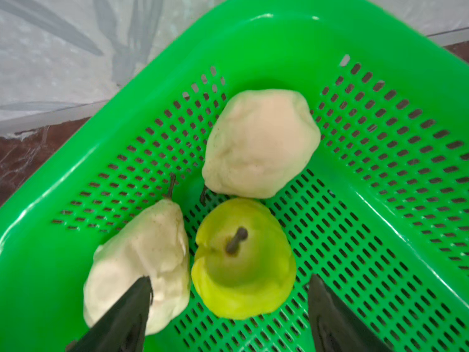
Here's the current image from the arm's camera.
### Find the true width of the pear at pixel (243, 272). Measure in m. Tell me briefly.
It's about 0.066 meters across.

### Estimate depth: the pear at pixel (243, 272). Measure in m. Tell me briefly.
That's 0.126 meters.

